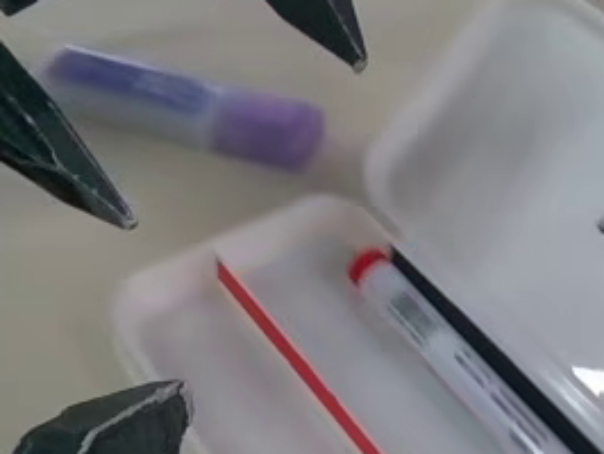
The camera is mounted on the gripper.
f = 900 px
Of pixel column 80, row 427 and pixel column 455, row 160, the more distant from the viewpoint is pixel column 455, row 160.
Pixel column 162, row 141 is at a depth of 0.338 meters.
The picture puts pixel column 523, row 309 at a depth of 0.253 meters.
From the look of it, pixel column 430, row 352 is 0.252 meters from the camera.
From the lens, pixel column 502, row 91 is about 0.275 meters away.
